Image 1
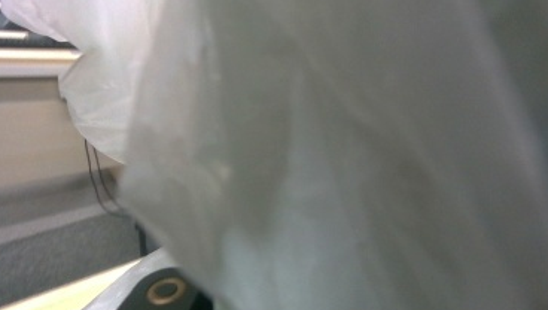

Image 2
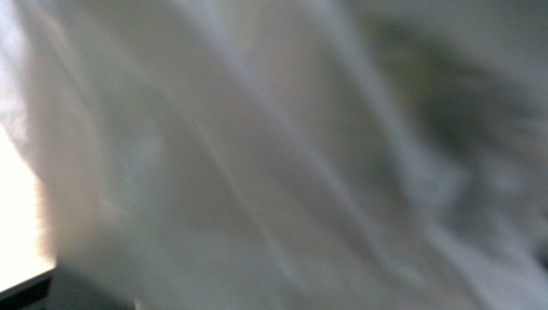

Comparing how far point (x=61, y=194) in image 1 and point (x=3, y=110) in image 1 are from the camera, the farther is point (x=61, y=194) in image 1.
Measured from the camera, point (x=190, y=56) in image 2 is 0.14 meters away.
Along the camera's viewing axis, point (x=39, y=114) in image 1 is 1.27 meters out.
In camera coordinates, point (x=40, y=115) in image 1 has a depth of 1.28 meters.
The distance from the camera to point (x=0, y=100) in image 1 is 1.18 meters.
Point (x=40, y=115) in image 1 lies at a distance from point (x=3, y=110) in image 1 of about 0.11 meters.
